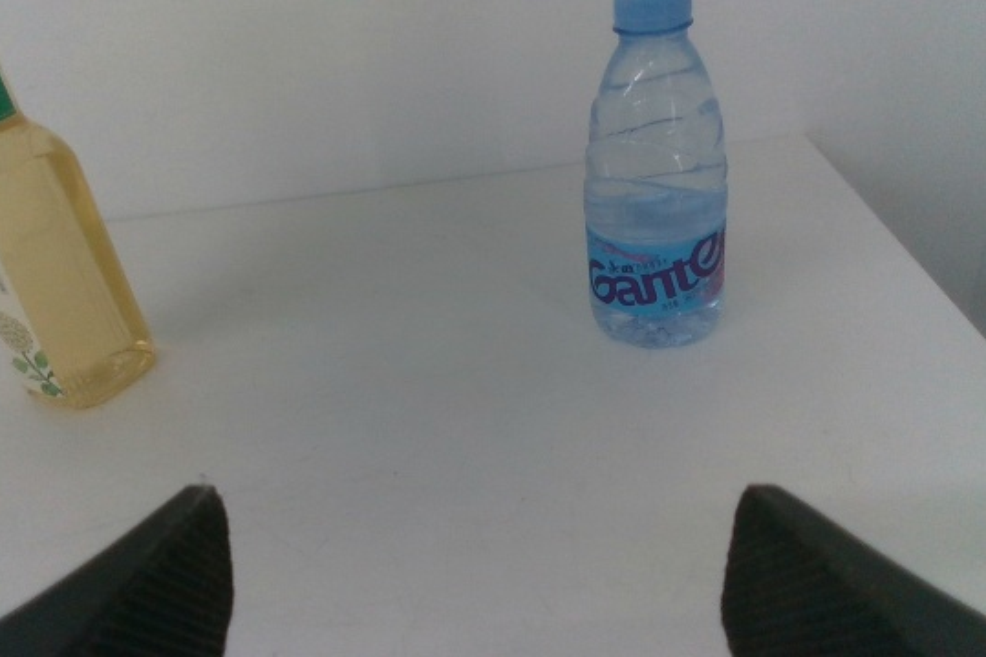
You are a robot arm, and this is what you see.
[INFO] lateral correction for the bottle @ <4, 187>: Left.
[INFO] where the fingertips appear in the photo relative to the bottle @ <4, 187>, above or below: Below.
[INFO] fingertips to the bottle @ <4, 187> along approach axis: 269 mm.
